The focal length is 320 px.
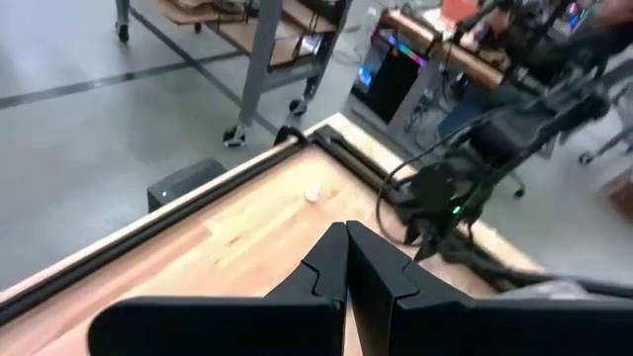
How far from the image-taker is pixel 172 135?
177.1 centimetres

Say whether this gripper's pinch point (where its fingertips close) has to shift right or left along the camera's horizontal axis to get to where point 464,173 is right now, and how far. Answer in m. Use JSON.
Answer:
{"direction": "right", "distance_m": 0.193}

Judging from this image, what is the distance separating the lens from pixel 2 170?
132.2cm

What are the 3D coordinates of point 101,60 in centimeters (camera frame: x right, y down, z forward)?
(-136.5, -75.3, 198.8)

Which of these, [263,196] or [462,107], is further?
[462,107]

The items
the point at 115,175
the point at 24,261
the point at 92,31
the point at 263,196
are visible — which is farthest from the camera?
the point at 92,31

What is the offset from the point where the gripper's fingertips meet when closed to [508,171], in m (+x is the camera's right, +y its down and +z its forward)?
(0.264, -0.032, 0.350)

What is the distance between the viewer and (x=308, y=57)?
6.419ft

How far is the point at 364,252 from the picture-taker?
0.262 feet

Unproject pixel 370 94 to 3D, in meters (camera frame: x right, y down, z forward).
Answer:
(0.426, -0.714, 2.646)

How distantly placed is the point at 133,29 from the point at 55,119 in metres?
1.10

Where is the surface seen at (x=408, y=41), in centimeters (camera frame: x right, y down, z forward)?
(63.5, -98.5, 224.7)

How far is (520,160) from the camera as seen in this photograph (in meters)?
0.45

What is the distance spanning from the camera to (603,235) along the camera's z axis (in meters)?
2.55

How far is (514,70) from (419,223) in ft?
6.23

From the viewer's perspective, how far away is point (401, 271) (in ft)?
0.23

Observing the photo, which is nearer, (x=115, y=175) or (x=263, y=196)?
(x=263, y=196)

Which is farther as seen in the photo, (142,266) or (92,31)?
(92,31)

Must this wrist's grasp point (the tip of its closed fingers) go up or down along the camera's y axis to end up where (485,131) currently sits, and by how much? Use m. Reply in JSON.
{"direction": "up", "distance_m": 0.091}

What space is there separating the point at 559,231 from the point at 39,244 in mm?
3110

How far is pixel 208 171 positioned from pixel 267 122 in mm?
1134

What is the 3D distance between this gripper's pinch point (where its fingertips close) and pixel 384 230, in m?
0.62

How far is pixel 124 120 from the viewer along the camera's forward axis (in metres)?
1.73

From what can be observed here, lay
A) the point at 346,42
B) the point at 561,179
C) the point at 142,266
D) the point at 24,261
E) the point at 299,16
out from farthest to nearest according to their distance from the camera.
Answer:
1. the point at 346,42
2. the point at 561,179
3. the point at 299,16
4. the point at 24,261
5. the point at 142,266

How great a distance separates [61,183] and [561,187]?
11.942ft

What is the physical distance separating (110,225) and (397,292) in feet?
5.06

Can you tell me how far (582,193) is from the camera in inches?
114.88
